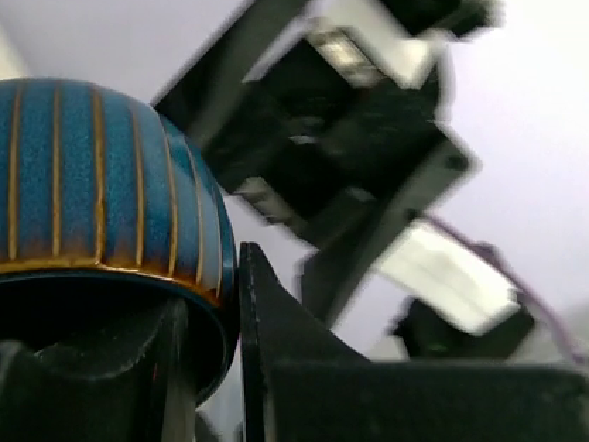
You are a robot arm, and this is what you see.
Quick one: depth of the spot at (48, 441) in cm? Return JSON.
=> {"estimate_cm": 3.3}
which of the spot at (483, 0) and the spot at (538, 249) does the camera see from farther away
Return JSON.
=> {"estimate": "spot at (538, 249)"}
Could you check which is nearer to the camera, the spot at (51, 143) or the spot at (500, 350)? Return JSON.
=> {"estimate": "spot at (51, 143)"}
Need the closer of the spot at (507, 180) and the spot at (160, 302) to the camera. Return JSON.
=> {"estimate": "spot at (160, 302)"}
